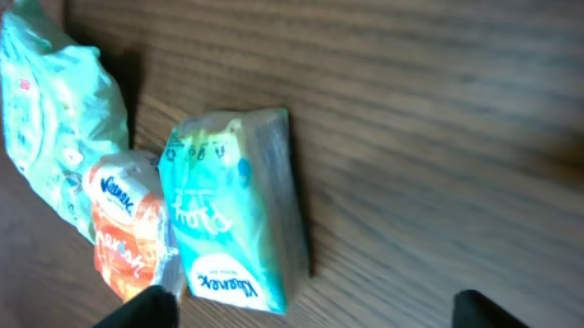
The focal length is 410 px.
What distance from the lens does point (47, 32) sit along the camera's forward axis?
197mm

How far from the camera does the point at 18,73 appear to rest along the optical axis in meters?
0.21

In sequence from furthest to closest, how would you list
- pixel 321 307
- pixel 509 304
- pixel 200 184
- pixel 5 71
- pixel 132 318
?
pixel 5 71 > pixel 321 307 > pixel 200 184 > pixel 509 304 > pixel 132 318

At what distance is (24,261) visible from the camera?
36.0 centimetres

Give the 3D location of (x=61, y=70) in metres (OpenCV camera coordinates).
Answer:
(-0.097, -0.040, 0.181)

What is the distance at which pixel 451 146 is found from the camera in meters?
0.13

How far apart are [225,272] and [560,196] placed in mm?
118

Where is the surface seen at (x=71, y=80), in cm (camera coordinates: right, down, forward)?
(-9.3, -3.5, 18.2)

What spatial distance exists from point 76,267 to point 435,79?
0.28 m

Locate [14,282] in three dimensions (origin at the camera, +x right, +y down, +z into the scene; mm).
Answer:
(-247, 107, 388)

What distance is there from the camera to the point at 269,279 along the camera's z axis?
0.493 ft

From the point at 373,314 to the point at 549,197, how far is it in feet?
0.26

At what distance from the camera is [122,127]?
212mm

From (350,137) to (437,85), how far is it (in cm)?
3.6

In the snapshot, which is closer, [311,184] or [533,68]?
[533,68]

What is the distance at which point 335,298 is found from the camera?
0.17 m

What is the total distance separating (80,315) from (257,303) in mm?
226

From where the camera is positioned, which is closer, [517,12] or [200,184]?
[517,12]

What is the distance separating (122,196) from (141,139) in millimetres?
42

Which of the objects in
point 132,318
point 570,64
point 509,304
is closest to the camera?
point 132,318

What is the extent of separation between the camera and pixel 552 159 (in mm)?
110

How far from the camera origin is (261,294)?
0.15 metres

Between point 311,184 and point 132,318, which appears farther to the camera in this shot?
point 311,184
